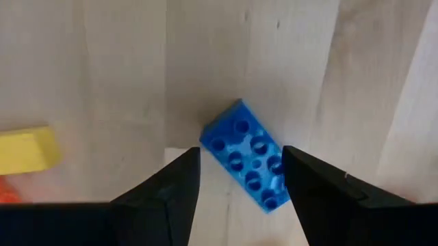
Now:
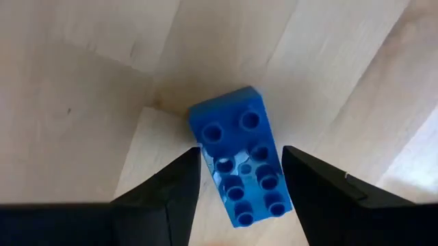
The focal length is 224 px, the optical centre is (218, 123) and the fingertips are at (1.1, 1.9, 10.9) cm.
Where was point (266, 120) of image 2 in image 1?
[256, 122]
